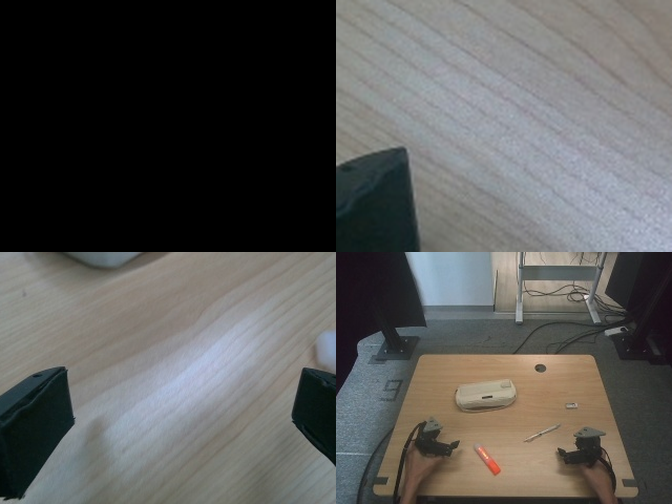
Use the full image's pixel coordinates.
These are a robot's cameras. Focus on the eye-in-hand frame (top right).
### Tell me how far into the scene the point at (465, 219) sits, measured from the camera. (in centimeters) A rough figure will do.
~10 cm

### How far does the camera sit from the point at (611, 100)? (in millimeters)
~110 mm

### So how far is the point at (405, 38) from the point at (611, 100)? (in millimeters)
~55 mm

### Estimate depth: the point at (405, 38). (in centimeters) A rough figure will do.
~13 cm

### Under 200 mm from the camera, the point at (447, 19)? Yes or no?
Yes

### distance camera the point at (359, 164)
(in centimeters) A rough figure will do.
~8 cm

